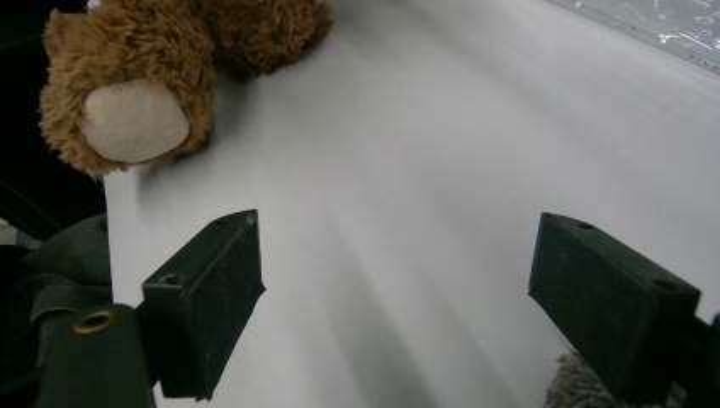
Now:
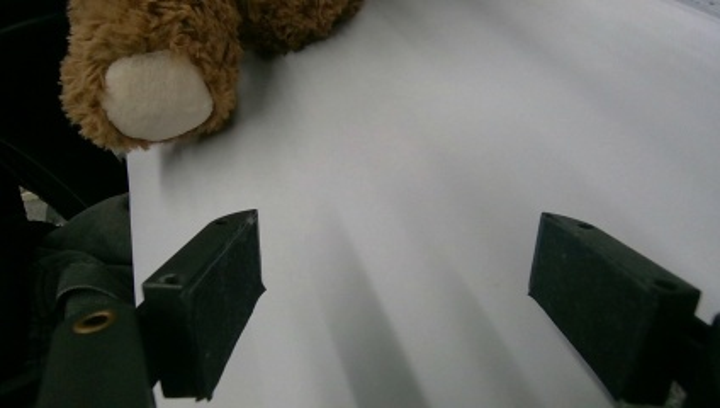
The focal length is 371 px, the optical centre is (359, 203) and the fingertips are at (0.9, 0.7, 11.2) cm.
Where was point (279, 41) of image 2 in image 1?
[251, 65]
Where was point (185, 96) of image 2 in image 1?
[163, 120]
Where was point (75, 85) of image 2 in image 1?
[55, 113]
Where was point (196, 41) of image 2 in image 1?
[171, 70]
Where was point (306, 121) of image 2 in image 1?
[278, 139]
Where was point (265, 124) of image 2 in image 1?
[240, 143]
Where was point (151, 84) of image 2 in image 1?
[130, 110]
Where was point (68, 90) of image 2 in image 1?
[48, 118]
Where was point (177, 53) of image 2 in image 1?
[154, 81]
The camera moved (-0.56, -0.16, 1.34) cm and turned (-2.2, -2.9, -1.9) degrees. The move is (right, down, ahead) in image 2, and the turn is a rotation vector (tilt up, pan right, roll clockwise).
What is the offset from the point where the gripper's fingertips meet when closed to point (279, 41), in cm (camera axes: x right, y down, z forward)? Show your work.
Match in image 1: (251, 65)
Lens distortion: small
Corrected for the turn = (251, 65) rotated by (2.2, 2.9, 1.9) degrees = (274, 47)
Shift in y = 47 − 41 = 6 px, too small to triangulate
Depth by eye ≈ 23.6 cm
Right of the camera = (x − centre x) × depth / focal length = (279 − 359) × 23.6 / 371 = -5.1 cm
Down from the camera = (y − centre y) × depth / focal length = (41 − 203) × 23.6 / 371 = -10.3 cm
Offset = (right, down, depth) − fingertips = (-5.1, -10.3, 23.6) − (0.9, 0.7, 11.2) = (-6.0, -11.0, 12.4) cm
Would the fingertips close on that exact spot? no
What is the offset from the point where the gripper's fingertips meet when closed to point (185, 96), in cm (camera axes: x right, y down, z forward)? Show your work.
Match in image 1: (163, 120)
Lens distortion: small
Corrected for the turn = (163, 120) rotated by (2.2, 2.9, 1.9) degrees = (188, 101)
Shift in y = 101 − 96 = 5 px, too small to triangulate
Depth by eye ≈ 17.7 cm
Right of the camera = (x − centre x) × depth / focal length = (185 − 359) × 17.7 / 371 = -8.3 cm
Down from the camera = (y − centre y) × depth / focal length = (96 − 203) × 17.7 / 371 = -5.1 cm
Offset = (right, down, depth) − fingertips = (-8.3, -5.1, 17.7) − (0.9, 0.7, 11.2) = (-9.2, -5.8, 6.5) cm
Would the fingertips close on that exact spot? no
